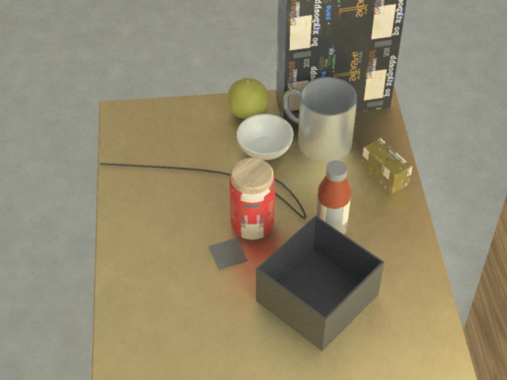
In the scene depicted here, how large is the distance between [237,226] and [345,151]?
0.817ft

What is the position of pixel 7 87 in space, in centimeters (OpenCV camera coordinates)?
(-80.9, -33.7, 299.0)

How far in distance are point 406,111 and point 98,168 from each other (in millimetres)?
1603

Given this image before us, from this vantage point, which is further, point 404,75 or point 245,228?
point 404,75

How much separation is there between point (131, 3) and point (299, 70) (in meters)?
1.922

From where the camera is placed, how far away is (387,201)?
145.8 cm

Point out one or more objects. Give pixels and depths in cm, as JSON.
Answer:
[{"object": "box", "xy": [386, 165], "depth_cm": 144.9}, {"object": "bottle", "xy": [334, 196], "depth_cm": 131.3}]

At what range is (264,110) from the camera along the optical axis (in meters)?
1.563

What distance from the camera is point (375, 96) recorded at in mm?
1571

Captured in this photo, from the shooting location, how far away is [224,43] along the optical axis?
3.130 m

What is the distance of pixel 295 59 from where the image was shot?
147.1 cm

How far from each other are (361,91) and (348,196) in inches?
11.62

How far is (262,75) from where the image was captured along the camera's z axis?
3.023m

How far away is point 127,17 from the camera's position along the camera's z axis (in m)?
3.225

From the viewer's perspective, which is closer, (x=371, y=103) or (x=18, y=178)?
(x=371, y=103)

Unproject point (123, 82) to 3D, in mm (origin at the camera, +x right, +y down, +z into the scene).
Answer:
(-431, -355, 3003)

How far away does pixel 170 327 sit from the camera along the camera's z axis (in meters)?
1.305

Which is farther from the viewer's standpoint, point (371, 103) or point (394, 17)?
point (371, 103)
